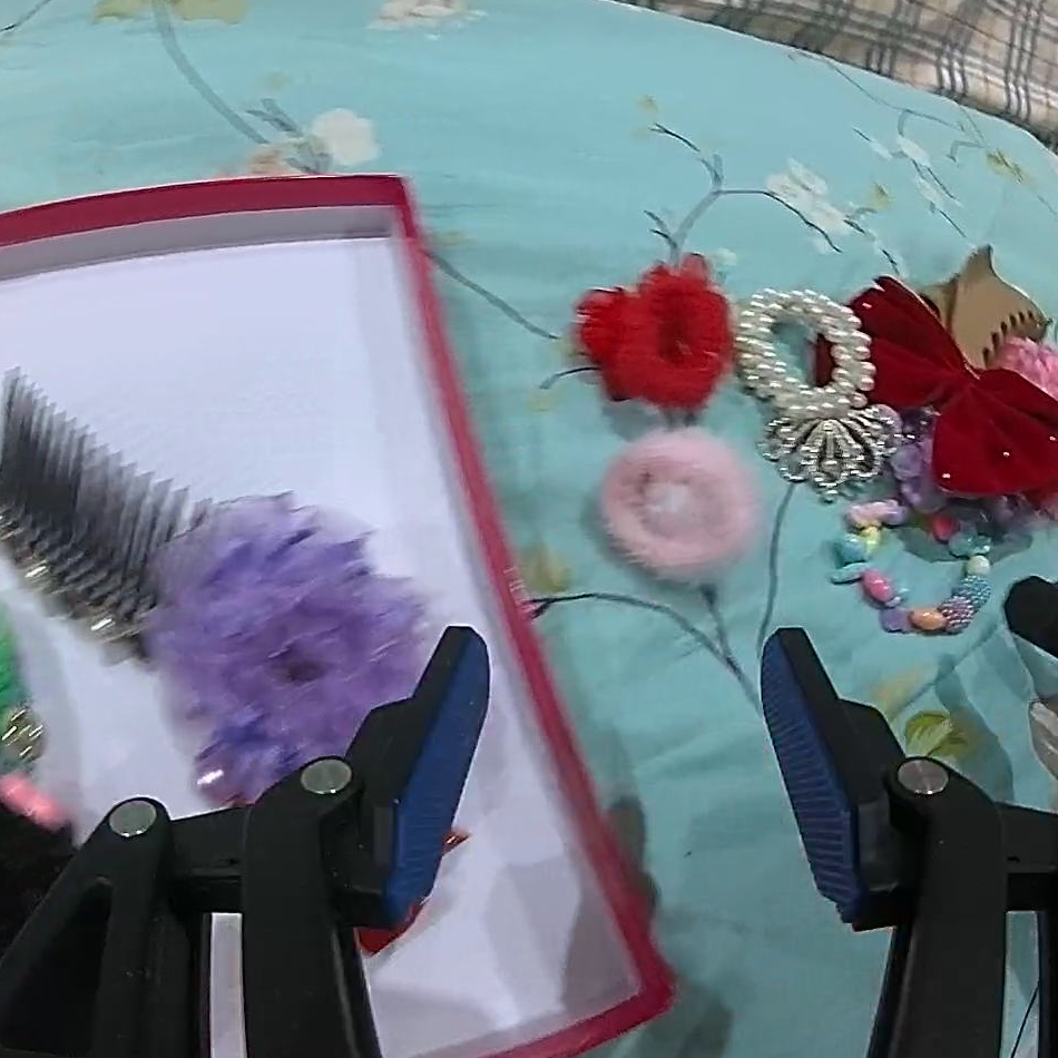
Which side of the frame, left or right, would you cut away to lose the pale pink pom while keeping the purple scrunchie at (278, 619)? Right.
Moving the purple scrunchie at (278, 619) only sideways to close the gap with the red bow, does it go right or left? Right.
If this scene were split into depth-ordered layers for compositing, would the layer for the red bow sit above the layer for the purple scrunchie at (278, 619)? No.
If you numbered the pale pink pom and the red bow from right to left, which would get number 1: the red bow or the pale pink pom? The red bow.
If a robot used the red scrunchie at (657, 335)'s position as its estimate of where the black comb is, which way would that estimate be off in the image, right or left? Right.
